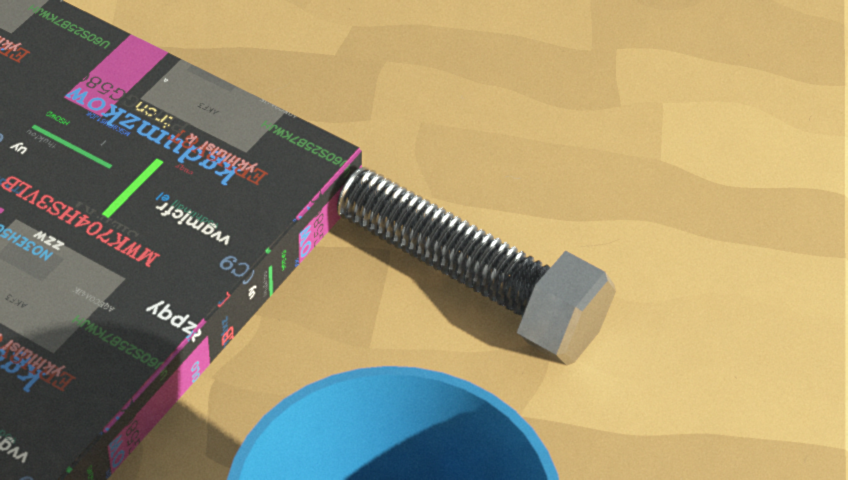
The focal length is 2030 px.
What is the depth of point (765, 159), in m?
0.73
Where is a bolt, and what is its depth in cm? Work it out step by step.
Pixel: (486, 264)
Edge pixels: (345, 184), (600, 326)
Size in the image = √((600 − 345)² + (326 − 184)²) = 292 px
Real size ≈ 9.9 cm
Depth = focal length × real size / size in the image = 2030 × 9.9 / 292 = 68.8 cm
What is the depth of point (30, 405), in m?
0.62
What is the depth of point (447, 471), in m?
0.58
